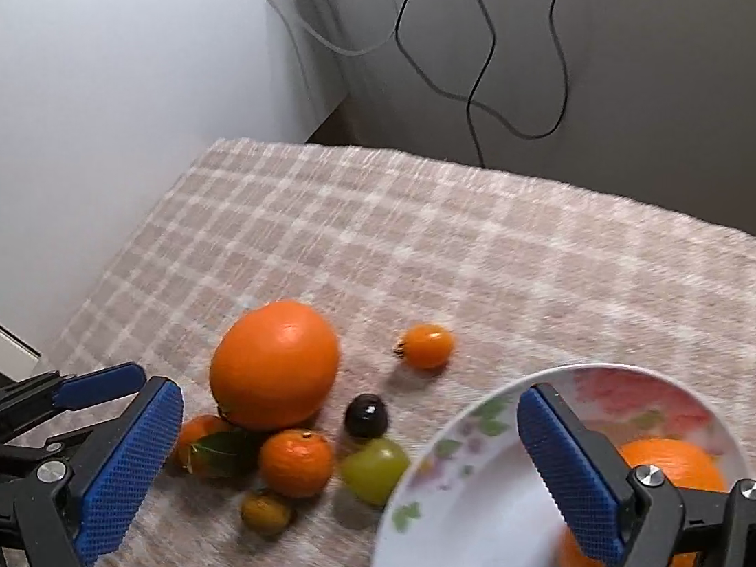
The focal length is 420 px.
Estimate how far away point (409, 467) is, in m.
0.171
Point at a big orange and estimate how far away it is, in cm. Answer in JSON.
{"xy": [273, 365], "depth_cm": 20.2}
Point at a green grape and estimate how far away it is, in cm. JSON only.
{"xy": [375, 469], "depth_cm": 18.5}
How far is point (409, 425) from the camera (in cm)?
21.9
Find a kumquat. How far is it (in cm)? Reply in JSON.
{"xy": [425, 346], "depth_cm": 22.5}
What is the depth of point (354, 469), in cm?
19.1
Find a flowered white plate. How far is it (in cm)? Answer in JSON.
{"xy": [454, 561], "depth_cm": 15.6}
